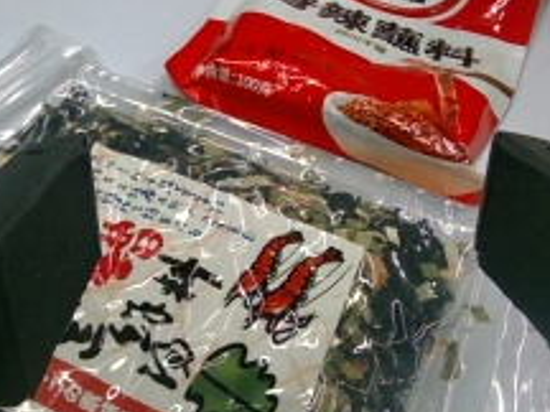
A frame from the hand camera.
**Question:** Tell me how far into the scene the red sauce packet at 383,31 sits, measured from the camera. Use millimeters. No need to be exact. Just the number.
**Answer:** 284

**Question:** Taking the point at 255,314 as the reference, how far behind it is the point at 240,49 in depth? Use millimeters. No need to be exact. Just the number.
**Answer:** 62

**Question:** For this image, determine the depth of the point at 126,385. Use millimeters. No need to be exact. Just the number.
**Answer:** 162

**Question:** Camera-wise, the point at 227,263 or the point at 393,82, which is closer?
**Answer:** point at 227,263

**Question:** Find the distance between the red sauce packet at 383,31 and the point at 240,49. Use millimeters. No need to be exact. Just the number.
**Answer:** 85

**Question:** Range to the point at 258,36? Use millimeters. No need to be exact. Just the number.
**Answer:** 249

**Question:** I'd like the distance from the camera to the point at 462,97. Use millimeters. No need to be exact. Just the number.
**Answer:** 247

